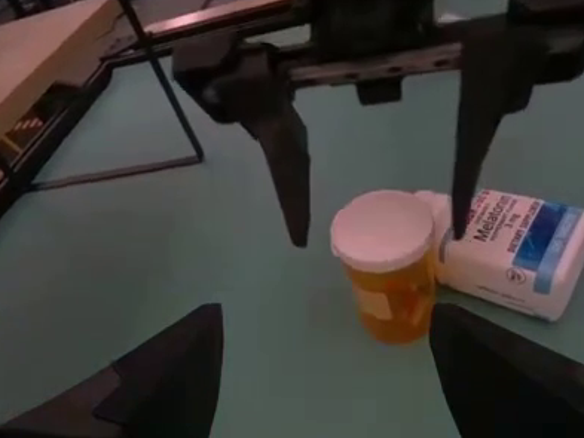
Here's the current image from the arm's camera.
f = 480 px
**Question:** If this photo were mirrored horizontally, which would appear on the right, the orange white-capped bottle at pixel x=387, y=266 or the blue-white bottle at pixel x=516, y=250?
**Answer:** the orange white-capped bottle

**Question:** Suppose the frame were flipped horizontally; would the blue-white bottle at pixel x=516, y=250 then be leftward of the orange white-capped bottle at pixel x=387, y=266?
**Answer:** yes

